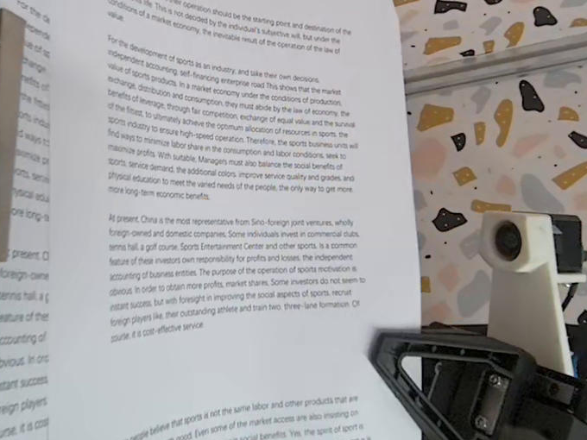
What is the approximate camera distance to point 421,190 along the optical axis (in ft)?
2.876

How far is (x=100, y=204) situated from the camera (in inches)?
8.73

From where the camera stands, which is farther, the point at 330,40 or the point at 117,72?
the point at 330,40

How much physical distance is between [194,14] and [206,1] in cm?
1.2

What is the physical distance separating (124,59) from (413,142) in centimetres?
70.1

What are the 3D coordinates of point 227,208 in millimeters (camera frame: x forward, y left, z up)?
(279, 34, 6)

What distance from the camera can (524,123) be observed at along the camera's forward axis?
85.2 cm

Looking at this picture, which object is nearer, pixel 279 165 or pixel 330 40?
pixel 279 165

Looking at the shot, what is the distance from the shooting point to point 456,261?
842 millimetres

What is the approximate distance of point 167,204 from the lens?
25.5 cm

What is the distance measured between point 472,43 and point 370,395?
640 millimetres

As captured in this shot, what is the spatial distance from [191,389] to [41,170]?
116 millimetres

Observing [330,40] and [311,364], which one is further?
[330,40]

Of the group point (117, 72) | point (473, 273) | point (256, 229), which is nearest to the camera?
point (117, 72)

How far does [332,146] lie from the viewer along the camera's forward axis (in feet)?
1.054

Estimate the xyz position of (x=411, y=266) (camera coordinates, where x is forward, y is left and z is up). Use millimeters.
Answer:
(341, -62, -22)

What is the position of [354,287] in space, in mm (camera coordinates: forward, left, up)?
(318, -29, -31)

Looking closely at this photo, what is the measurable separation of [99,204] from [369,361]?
0.166 m

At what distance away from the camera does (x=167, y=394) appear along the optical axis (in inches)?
9.84

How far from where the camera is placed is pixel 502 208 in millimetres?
841

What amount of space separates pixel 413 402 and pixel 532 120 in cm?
63.2

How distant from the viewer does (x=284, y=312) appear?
29.3cm

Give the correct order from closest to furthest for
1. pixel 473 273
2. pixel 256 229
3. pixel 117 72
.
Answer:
1. pixel 117 72
2. pixel 256 229
3. pixel 473 273
